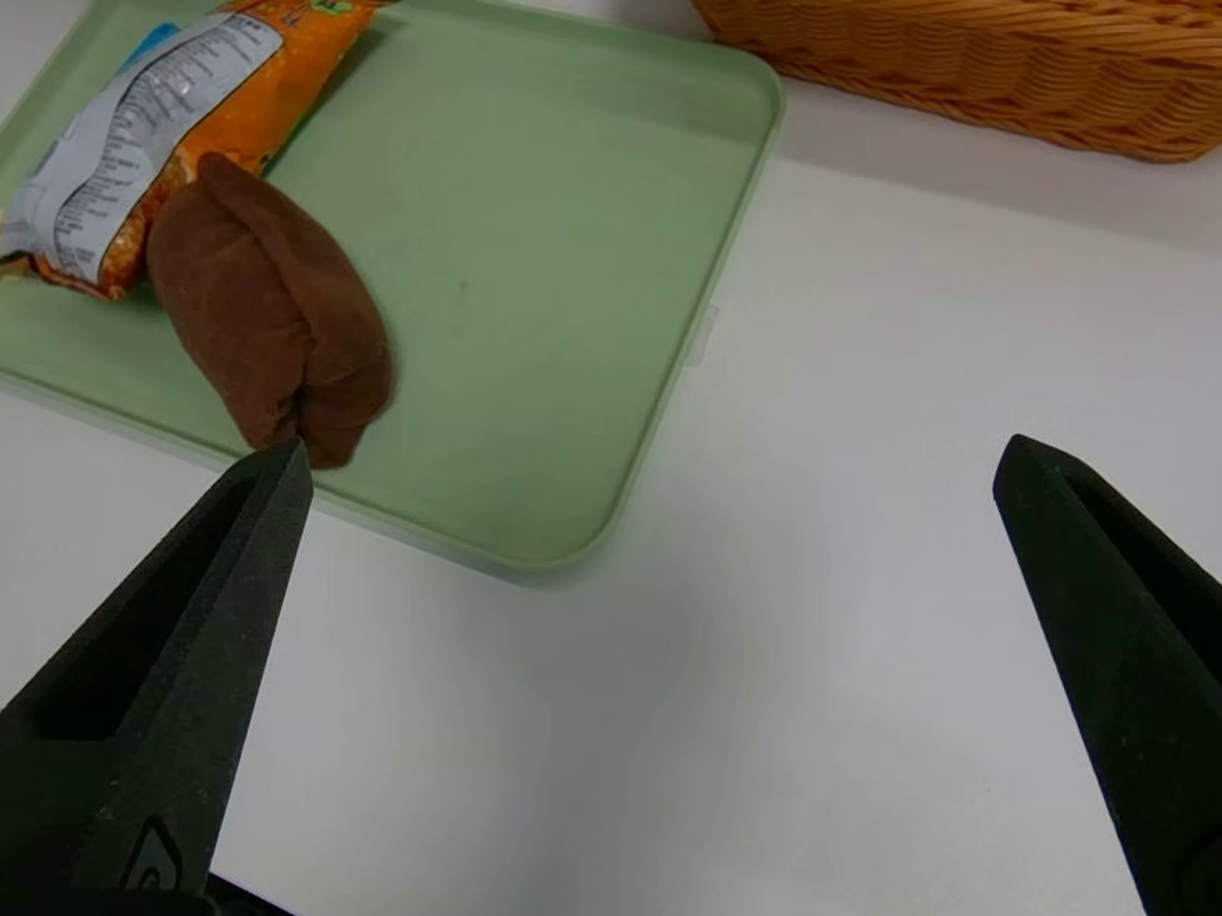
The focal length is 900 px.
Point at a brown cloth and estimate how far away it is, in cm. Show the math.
Position in the image: (261, 288)
Endpoints: (188, 185), (357, 441)
Size in pixels = √((357 − 188)² + (441 − 185)²) = 307 px
Physical size ≈ 12.3 cm
Depth = focal length × physical size / size in pixels = 900 × 12.3 / 307 = 36.1 cm
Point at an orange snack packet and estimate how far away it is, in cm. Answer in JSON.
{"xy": [223, 85], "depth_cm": 39.5}
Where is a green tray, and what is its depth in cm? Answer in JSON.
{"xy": [525, 154], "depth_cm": 42.1}
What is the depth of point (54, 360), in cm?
41.4
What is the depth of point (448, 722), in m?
0.336
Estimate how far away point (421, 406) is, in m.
0.381
